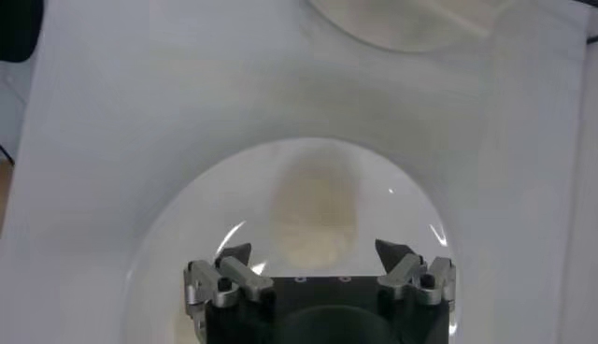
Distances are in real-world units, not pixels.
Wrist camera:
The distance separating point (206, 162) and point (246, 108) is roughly 0.060 m.
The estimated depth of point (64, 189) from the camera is 0.244 m.
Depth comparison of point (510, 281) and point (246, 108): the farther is point (510, 281).
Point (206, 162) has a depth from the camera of 0.273 m.
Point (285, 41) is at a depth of 0.292 m.
